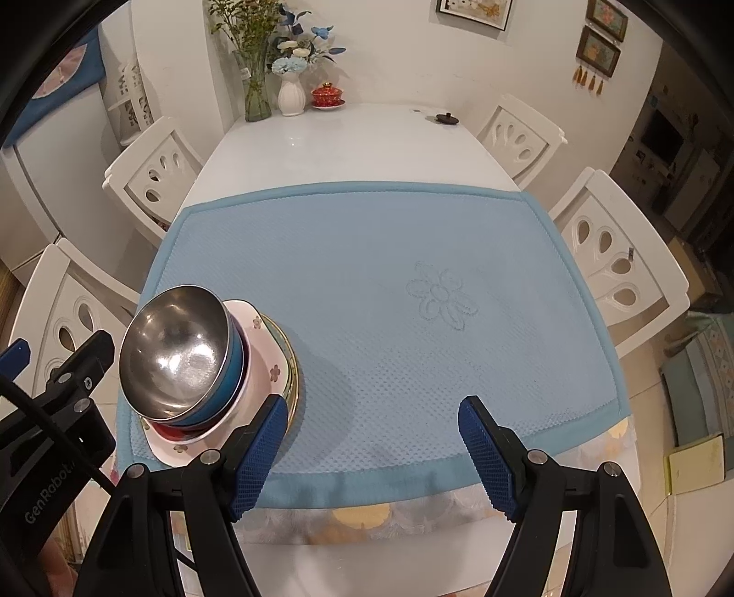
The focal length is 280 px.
1. How far do you reckon the blue bowl at 234,367 is from the point at 607,325? Use cm.
62.2
2. Estimate the camera's range to the light blue textured mat at 367,256. Use cm.
38.9
3. Length of the straight line joining the light blue textured mat at 367,256 and the white glossy tabletop at 348,142? Use cm.
42.0
4. Please estimate how far the gold-edged plate at 290,363 lies from the point at 179,258. Use cm.
29.7
5. whats closer to the camera the point at 360,422 or the point at 338,281
point at 360,422
6. Next: the point at 349,291 or the white glossy tabletop at 348,142, which is closer to the camera?
point at 349,291
7. i need the depth for the gold-edged plate at 290,363
Use cm.
26.6
